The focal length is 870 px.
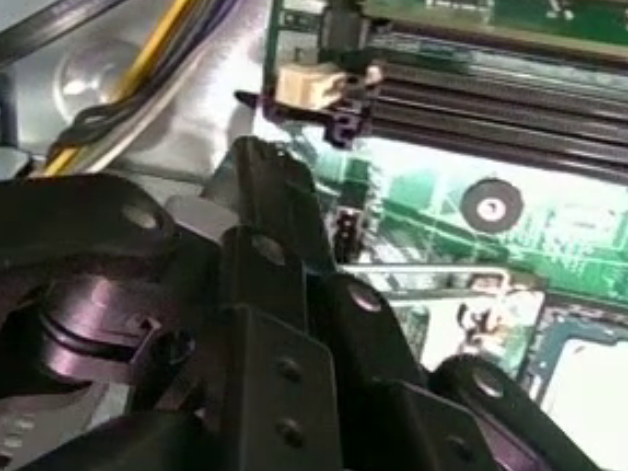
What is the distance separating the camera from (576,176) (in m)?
0.17

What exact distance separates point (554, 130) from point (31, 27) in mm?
98

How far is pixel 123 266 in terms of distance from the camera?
0.342ft

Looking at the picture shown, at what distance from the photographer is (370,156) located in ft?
0.59

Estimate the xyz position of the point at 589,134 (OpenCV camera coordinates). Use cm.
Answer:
(4.9, -1.8, 16.5)

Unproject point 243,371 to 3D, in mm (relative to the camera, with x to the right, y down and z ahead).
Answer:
(-7, 14, 88)

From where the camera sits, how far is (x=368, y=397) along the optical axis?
0.11m

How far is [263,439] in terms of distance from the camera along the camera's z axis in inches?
3.12

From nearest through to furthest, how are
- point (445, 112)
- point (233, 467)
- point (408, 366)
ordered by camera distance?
1. point (233, 467)
2. point (408, 366)
3. point (445, 112)

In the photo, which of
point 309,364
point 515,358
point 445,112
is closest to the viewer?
point 309,364

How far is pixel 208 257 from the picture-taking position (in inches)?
4.87

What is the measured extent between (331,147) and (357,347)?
7.1 centimetres

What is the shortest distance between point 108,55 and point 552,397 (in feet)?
0.40

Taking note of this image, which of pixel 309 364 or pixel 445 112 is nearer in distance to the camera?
pixel 309 364

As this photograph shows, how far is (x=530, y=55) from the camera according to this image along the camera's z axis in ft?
0.52

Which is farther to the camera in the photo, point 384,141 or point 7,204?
point 384,141

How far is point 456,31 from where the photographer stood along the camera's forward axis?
156 millimetres

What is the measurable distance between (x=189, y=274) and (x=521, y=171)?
0.276 ft

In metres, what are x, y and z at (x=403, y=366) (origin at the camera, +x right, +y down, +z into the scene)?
(0.012, 0.018, 0.118)

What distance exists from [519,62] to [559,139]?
16mm

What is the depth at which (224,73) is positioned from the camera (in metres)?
0.18

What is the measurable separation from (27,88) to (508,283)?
114 millimetres
